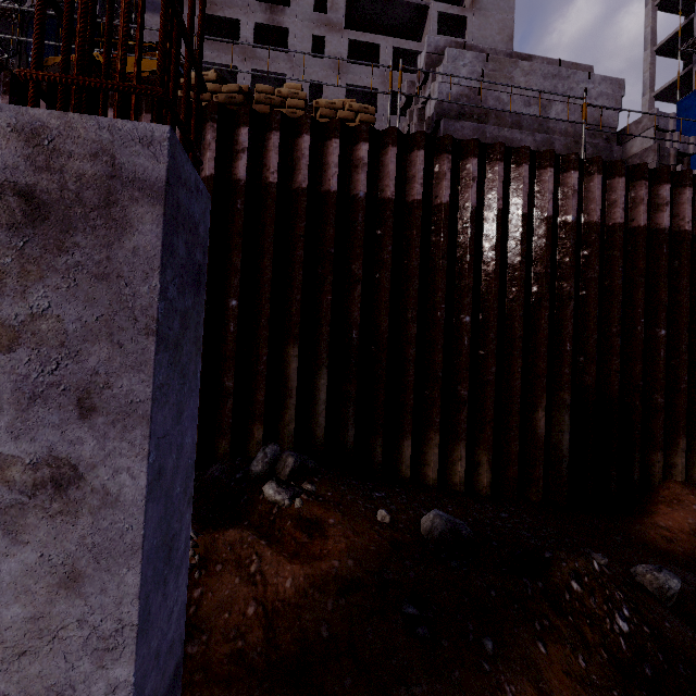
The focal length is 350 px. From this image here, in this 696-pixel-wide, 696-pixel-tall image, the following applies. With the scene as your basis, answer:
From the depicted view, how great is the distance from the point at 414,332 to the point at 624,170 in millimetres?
5226

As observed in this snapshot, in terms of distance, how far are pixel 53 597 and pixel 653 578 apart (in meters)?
5.51

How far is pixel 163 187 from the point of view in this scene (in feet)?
4.29

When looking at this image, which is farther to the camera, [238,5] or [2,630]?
[238,5]

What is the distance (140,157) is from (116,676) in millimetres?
1901

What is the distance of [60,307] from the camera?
1.25 m

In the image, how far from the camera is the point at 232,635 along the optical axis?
2803mm

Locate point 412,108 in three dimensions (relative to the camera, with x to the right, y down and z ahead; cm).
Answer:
(164, -609, 884)

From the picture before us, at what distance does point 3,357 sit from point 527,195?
7.41m

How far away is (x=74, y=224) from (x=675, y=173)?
993 cm

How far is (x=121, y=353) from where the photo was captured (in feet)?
4.19

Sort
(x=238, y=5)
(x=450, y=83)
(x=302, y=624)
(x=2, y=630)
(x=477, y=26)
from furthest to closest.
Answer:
(x=477, y=26) > (x=238, y=5) > (x=450, y=83) > (x=302, y=624) > (x=2, y=630)

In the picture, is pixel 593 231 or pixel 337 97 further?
pixel 337 97

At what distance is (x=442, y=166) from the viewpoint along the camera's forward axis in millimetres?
6199

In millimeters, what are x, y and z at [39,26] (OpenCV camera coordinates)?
(-1171, -1221, 1322)

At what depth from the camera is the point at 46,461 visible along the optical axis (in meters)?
1.24

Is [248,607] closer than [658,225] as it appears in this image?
Yes

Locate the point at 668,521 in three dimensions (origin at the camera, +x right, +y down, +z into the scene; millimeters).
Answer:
(5432, 2942, 5902)

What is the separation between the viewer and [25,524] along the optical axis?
1225mm

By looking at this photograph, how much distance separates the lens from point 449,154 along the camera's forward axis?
6180 millimetres

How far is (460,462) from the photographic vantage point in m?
6.10

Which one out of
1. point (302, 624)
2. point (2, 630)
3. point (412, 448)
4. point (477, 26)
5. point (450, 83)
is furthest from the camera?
point (477, 26)

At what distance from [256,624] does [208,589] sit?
558 millimetres
